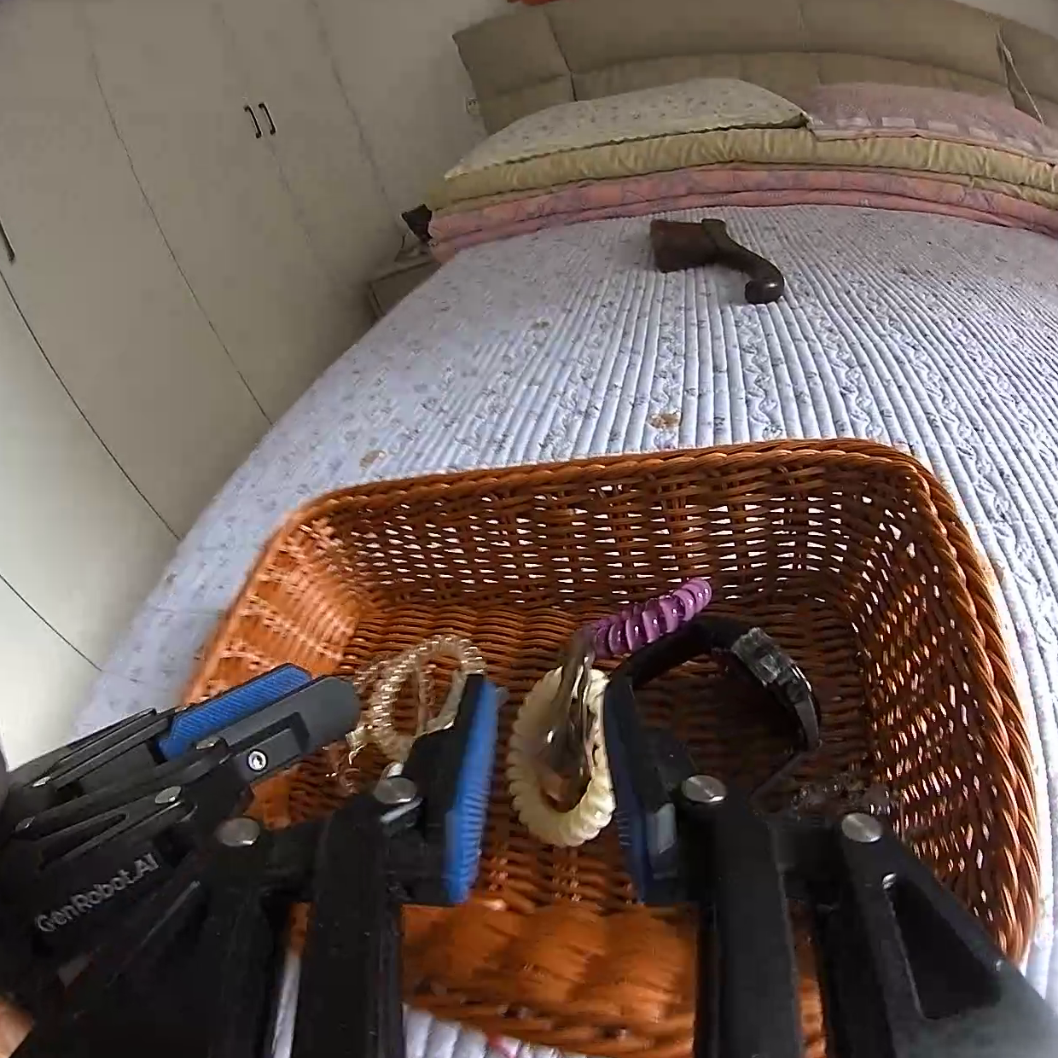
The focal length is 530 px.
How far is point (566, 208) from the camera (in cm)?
78.9
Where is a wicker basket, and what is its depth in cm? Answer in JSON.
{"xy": [841, 545], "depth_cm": 17.9}
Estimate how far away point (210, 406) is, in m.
1.026
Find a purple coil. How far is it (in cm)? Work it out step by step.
Position in the image: (642, 622)
Edge pixels: (595, 645), (711, 591)
Apparent size = √((711 − 595)² + (645 − 591)²) = 128 px
Actual size ≈ 4.0 cm
Distance from the camera = focal length × actual size ÷ apparent size = 530 × 4.0 ÷ 128 = 16.6 cm
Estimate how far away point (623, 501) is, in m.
0.197
